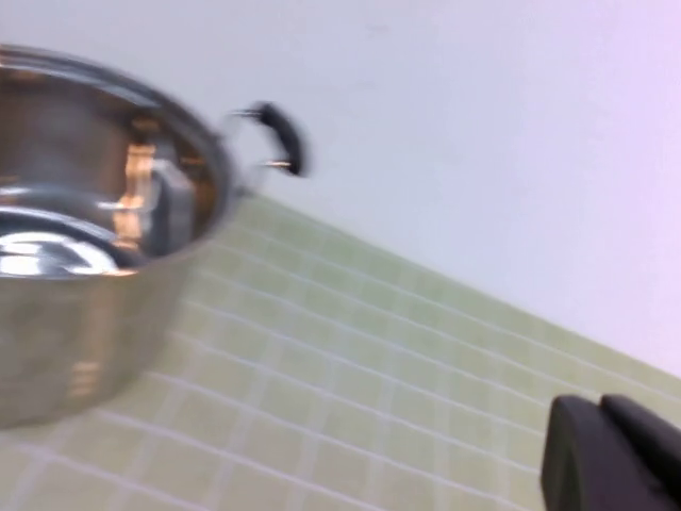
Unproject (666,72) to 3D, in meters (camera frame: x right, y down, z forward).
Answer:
(0.265, -0.159, 0.526)

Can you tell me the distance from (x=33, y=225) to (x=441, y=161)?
1.144ft

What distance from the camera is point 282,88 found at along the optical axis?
1.926 ft

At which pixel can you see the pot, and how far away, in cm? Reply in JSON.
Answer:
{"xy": [96, 224], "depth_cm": 49.4}

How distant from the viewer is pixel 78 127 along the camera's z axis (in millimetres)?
462

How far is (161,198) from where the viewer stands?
47.5 cm

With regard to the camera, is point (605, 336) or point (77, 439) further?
point (605, 336)

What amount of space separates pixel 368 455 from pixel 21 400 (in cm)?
22.5

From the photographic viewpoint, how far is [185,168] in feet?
1.474

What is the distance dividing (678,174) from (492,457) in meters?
0.300

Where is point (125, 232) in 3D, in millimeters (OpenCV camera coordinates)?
(-163, -28, 495)

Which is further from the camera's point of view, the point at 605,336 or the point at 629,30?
the point at 605,336

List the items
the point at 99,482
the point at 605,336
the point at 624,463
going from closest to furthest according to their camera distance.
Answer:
1. the point at 624,463
2. the point at 99,482
3. the point at 605,336

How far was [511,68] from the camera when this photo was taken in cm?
54.4

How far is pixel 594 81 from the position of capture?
0.539 m

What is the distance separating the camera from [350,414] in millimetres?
473

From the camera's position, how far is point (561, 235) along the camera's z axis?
625mm

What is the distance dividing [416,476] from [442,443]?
0.140 feet
